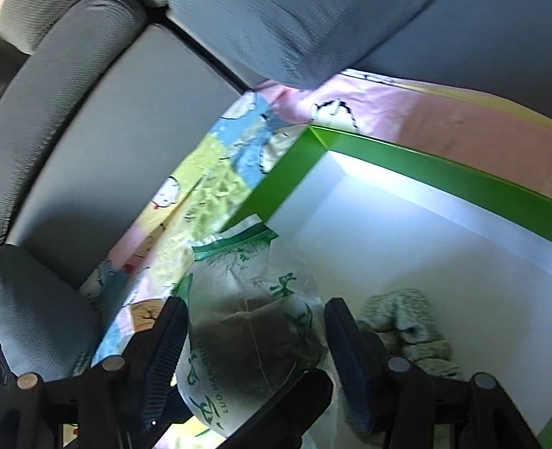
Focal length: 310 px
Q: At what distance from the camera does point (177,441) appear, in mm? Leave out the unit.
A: 270
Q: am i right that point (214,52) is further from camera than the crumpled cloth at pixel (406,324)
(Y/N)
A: Y.
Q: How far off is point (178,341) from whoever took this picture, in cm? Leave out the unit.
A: 10.3
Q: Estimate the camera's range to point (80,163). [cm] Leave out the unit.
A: 59.5
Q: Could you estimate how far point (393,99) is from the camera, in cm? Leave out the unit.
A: 35.1
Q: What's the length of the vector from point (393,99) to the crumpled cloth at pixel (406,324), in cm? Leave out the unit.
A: 29.2
